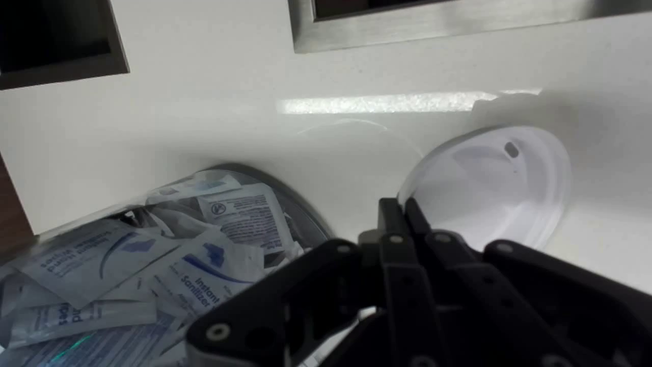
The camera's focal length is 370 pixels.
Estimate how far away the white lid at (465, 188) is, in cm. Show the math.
Physical size ≈ 8.2 cm
Edges: (399, 190), (569, 186)
Apparent size = sqrt((569 - 399)^2 + (190 - 186)^2) = 170 px
Depth = focal length * physical size / apparent size = 370 * 8.2 / 170 = 17.8 cm
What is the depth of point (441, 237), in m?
0.130
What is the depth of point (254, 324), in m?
0.088
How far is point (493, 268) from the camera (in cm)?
10.3
